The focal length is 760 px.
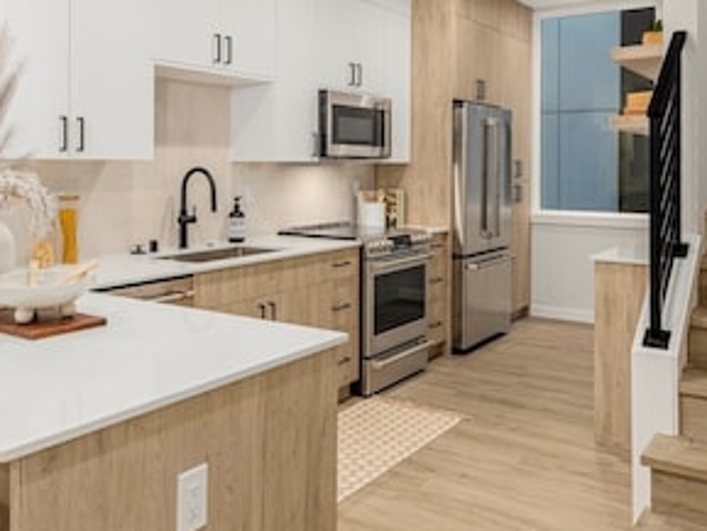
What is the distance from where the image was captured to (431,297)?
5192 mm

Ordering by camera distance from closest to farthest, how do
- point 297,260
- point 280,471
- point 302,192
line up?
point 280,471
point 297,260
point 302,192

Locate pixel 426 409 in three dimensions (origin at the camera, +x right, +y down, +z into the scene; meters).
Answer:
(0.39, 0.76, 4.27)

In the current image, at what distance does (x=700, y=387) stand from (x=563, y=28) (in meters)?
4.73

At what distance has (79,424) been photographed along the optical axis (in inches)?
51.7

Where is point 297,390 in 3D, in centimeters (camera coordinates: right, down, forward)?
(-14, 29, 185)

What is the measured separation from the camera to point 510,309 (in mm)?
6115

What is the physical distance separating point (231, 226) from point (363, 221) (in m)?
1.23

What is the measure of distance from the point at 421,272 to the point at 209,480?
3408mm

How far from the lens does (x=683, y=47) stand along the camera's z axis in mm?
2857

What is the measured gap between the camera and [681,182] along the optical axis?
9.66 ft

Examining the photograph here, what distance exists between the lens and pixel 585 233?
21.3 feet

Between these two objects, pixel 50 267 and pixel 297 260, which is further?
pixel 297 260

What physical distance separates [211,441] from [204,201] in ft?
8.85

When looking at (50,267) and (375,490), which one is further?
(375,490)

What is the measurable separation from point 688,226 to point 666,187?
346mm

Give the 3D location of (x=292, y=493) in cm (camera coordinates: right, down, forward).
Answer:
(-15, 52, 186)

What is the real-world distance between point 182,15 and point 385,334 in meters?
2.18

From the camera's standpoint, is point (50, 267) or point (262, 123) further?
point (262, 123)

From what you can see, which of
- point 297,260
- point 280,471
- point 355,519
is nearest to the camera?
point 280,471

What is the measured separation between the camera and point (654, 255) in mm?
2471

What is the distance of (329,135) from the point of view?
4520 mm

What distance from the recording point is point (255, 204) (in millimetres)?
4584
